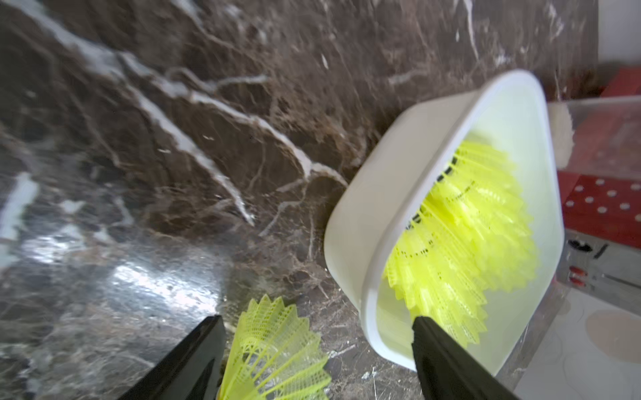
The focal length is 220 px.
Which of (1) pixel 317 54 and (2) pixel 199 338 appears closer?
(2) pixel 199 338

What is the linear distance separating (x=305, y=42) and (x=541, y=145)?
0.161m

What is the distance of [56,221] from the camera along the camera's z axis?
93 millimetres

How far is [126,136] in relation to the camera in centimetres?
9.7

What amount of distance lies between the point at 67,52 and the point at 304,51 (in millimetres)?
98

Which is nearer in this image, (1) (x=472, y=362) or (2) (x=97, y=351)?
(1) (x=472, y=362)

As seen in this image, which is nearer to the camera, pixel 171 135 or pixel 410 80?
pixel 171 135

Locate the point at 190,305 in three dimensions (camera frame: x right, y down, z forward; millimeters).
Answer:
(-72, 57, 129)

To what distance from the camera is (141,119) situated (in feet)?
0.322

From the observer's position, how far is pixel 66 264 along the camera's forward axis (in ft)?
0.323

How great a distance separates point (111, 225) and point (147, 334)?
0.061 m

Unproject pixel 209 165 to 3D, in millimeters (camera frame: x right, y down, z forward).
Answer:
(-55, -16, 115)

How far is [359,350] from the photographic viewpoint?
8.52 inches

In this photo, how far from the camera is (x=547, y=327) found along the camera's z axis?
0.555 m

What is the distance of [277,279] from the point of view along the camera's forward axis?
152 mm

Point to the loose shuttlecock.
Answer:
[274, 349]

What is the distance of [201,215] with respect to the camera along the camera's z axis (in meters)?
0.119

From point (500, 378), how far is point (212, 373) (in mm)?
655

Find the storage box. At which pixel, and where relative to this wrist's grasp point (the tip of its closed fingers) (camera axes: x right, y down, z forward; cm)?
(409, 194), offset (4.1, -5.3, 0.5)
